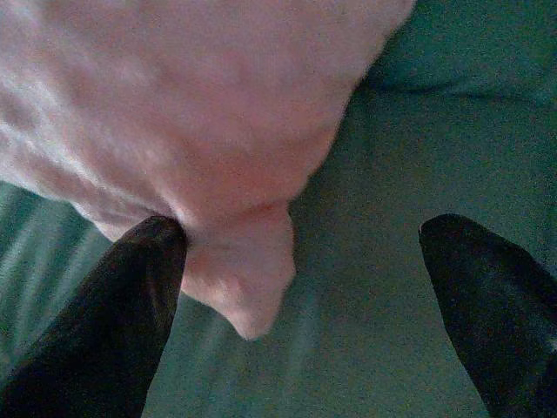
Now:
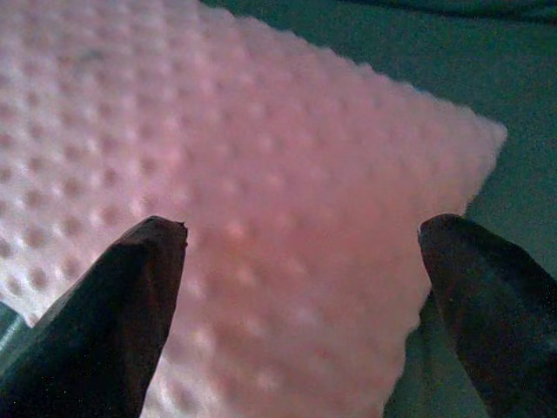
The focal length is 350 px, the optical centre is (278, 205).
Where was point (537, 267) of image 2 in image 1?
on the gripper
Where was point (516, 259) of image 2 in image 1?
on the gripper
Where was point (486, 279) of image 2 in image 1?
on the gripper
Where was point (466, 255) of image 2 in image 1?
on the gripper
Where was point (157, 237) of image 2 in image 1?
on the gripper
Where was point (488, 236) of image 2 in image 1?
on the gripper
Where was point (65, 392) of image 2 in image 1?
on the gripper
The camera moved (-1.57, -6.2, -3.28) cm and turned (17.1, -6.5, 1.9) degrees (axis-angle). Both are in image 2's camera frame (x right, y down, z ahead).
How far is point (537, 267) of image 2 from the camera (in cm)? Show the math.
Match in image 1: it moves with the camera, so can't triangulate
Depth ≈ 7.0 cm
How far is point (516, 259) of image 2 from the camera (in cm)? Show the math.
Match in image 1: it moves with the camera, so can't triangulate
Depth ≈ 7.1 cm
